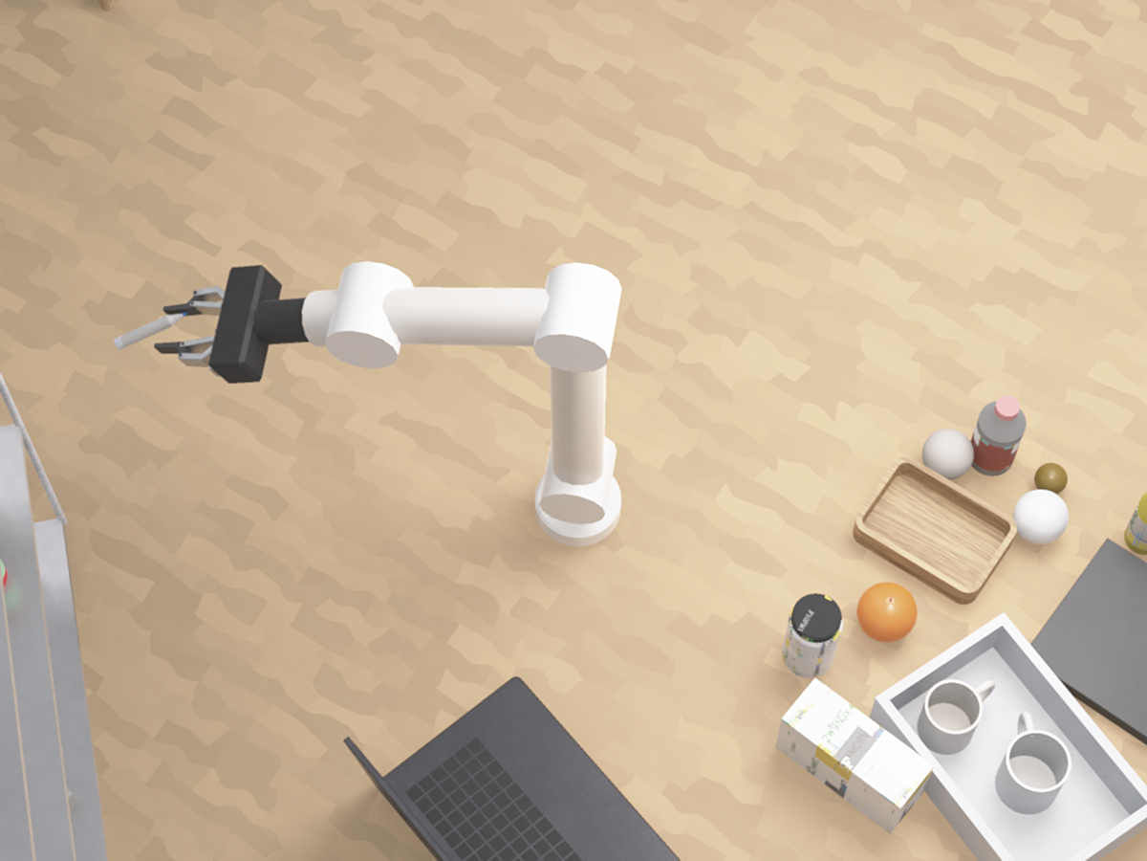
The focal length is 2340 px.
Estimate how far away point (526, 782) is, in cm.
286.2
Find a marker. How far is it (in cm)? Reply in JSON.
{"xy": [147, 330], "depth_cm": 279.5}
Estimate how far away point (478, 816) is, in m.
2.841
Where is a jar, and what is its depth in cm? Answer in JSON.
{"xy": [811, 635], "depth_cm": 282.6}
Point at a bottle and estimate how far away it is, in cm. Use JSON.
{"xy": [998, 436], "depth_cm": 298.0}
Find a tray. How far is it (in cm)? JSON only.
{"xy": [934, 530], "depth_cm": 302.9}
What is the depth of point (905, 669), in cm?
294.3
